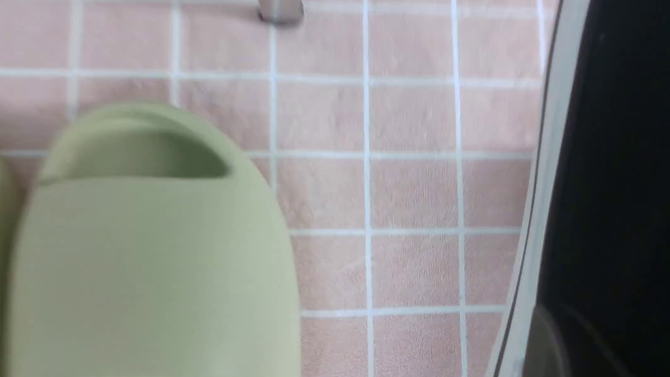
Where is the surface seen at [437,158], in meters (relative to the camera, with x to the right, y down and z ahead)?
(0.053, -0.016, 0.294)

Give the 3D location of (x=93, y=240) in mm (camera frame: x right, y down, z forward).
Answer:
(-88, 19, 212)

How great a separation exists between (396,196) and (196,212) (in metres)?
0.107

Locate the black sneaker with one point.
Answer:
(632, 159)

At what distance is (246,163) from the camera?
0.264 meters

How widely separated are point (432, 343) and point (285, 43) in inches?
6.66

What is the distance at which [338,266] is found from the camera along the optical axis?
28.1cm

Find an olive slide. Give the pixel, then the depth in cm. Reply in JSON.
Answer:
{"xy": [153, 274], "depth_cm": 20.7}

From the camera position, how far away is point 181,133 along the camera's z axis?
25.9 centimetres

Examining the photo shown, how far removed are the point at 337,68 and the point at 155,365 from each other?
171 mm

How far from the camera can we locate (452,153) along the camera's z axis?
0.295 metres

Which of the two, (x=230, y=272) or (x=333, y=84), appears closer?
(x=230, y=272)

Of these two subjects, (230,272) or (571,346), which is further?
(230,272)

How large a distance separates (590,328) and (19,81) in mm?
276

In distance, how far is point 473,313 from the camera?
28.5cm

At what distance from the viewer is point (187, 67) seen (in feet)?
0.945

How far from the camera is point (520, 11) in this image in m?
0.311

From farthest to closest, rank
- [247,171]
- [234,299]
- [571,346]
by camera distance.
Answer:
[247,171] > [234,299] > [571,346]

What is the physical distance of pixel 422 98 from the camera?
299mm
